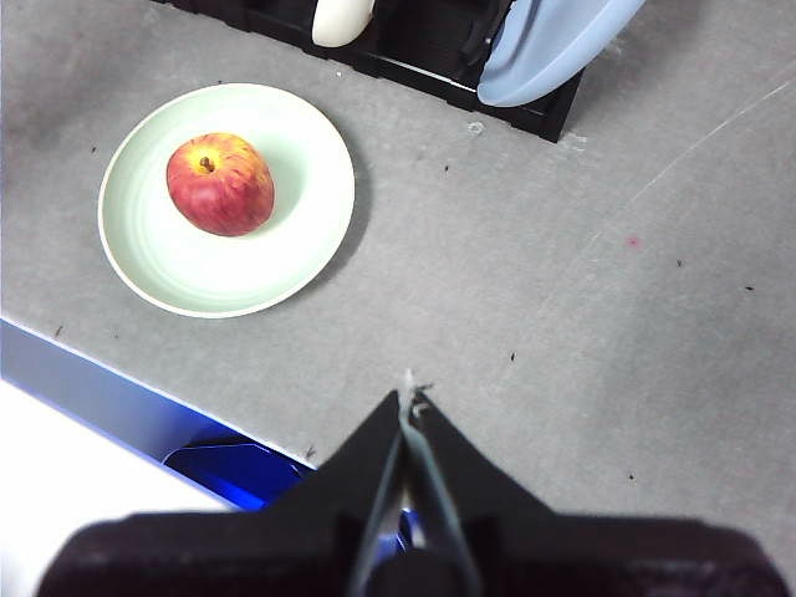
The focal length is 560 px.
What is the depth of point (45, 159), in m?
0.475
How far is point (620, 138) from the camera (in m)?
0.464
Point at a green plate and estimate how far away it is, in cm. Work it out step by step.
Pixel: (194, 273)
Endpoints: (99, 232), (352, 169)
Apparent size = sqrt((352 - 99)^2 + (232 - 169)^2) = 261 px
Real size ≈ 19.7 cm
Depth = focal length * real size / apparent size = 560 * 19.7 / 261 = 42.3 cm
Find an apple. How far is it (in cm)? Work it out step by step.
Pixel: (219, 183)
Endpoints: (204, 136), (237, 235)
Apparent size = sqrt((237 - 204)^2 + (235 - 136)^2) = 104 px
Real size ≈ 7.3 cm
Depth = focal length * real size / apparent size = 560 * 7.3 / 104 = 39.3 cm
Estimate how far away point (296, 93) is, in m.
0.488
